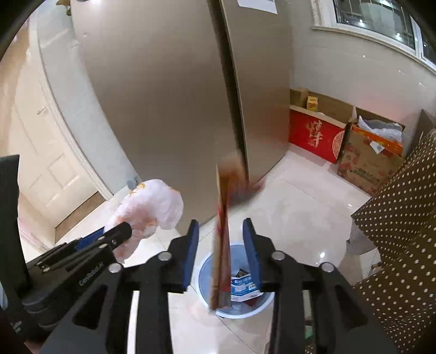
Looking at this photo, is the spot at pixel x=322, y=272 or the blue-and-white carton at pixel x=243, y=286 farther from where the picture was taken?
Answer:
The blue-and-white carton at pixel x=243, y=286.
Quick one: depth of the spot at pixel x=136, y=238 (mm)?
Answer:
152 mm.
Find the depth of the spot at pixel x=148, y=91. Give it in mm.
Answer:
377 mm.
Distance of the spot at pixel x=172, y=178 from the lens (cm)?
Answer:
58.5 cm.
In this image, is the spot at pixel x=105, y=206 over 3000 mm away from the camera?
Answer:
No.
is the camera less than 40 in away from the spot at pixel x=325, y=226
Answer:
Yes.
